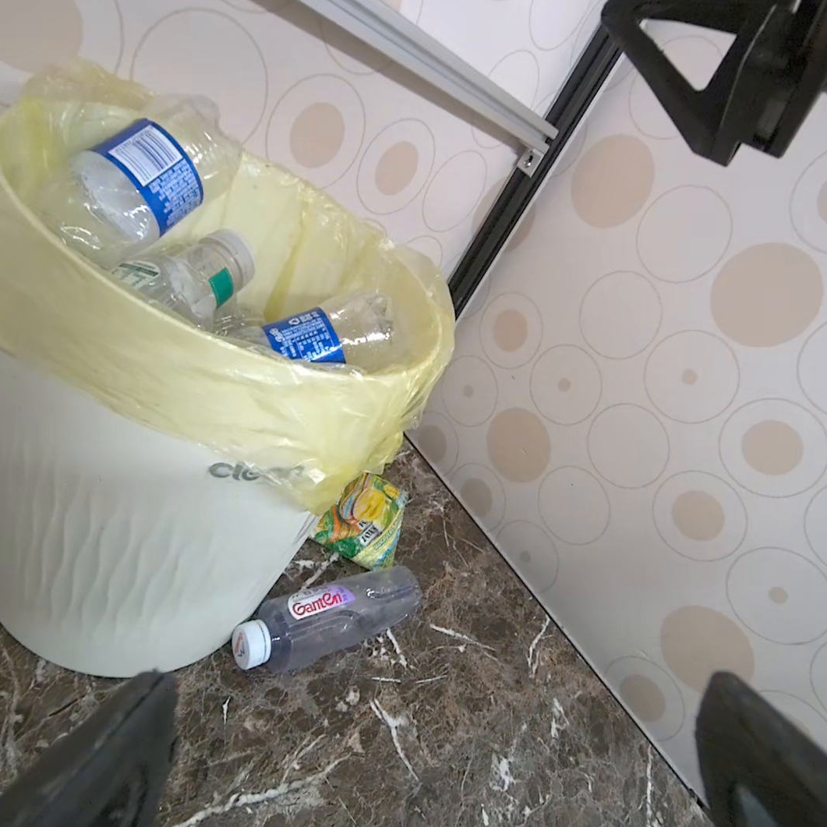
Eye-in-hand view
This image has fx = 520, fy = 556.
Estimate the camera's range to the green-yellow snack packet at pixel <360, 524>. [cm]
In this image, the depth of the green-yellow snack packet at pixel <360, 524> is roughly 57.7 cm.

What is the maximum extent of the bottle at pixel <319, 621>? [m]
At full length, the bottle at pixel <319, 621> measures close to 0.181 m.

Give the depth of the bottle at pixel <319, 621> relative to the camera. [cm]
From the viewpoint of this photo, the bottle at pixel <319, 621> is 43.9 cm away.

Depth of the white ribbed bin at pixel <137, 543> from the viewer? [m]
The range from the camera to the white ribbed bin at pixel <137, 543> is 0.292 m.

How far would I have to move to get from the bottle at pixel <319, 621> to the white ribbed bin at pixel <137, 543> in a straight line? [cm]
The bottle at pixel <319, 621> and the white ribbed bin at pixel <137, 543> are 18.9 cm apart.

